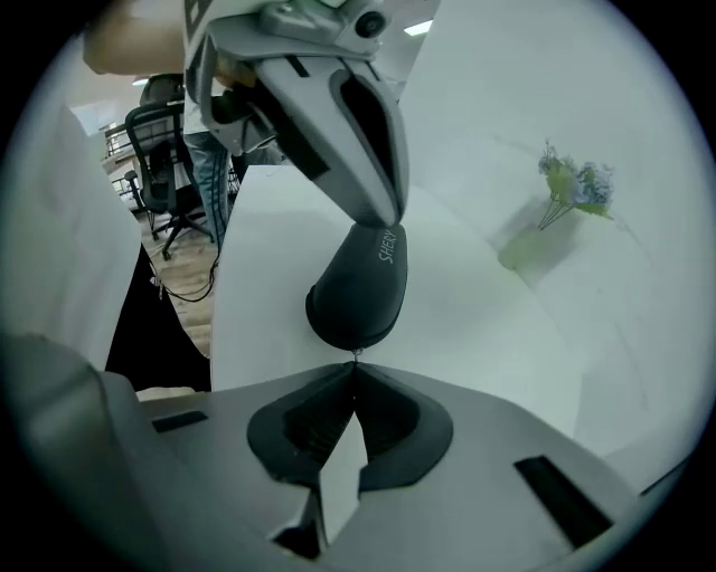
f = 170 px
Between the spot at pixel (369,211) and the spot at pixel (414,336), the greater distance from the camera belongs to the spot at pixel (414,336).
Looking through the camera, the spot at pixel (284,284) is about 15.3 centimeters away.
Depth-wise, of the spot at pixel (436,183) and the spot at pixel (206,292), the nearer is the spot at pixel (436,183).
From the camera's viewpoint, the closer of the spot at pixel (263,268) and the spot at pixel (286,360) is the spot at pixel (286,360).
